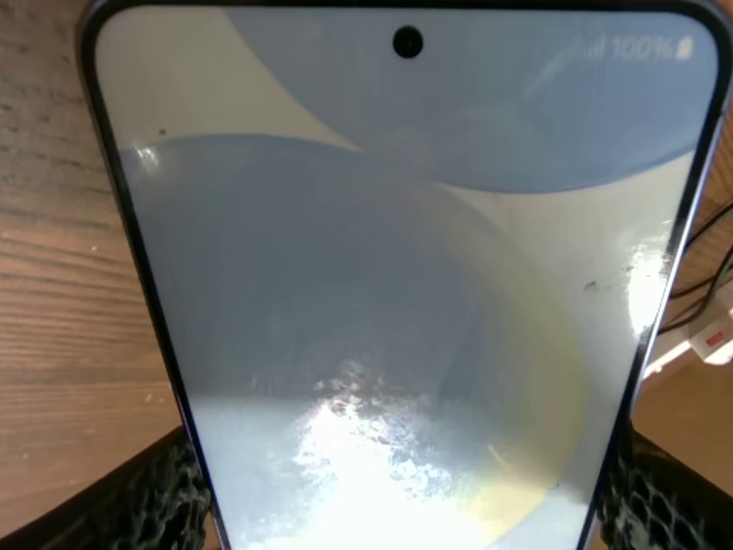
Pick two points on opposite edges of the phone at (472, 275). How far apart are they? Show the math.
Actual size ≈ 7.5 cm
Edges: (141, 275), (672, 275)
Size in pixels = 672 − 141 = 531 px
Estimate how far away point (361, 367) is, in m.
0.078
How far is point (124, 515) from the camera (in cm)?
6.8
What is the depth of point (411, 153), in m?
0.062
